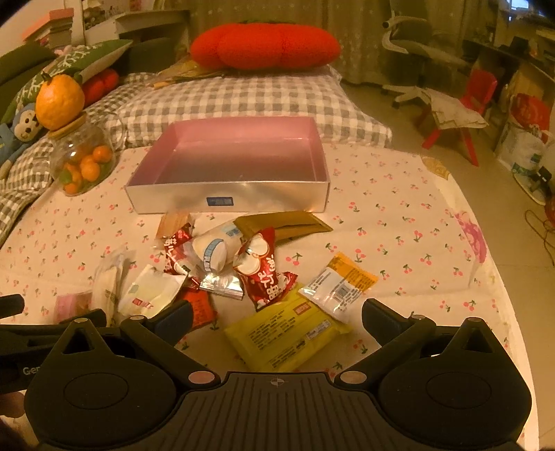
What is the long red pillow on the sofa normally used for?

It is used for resting or leaning on comfortably.

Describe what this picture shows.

A black gripper reaches over a table with a patterned cloth, where assorted small packets lie in front of an empty pink-lined box, with a sofa and cushions behind.

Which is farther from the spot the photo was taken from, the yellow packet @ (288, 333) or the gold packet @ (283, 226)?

the gold packet

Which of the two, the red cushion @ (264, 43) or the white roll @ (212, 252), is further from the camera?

the red cushion

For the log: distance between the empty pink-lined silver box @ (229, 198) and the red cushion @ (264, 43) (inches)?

14.5 inches

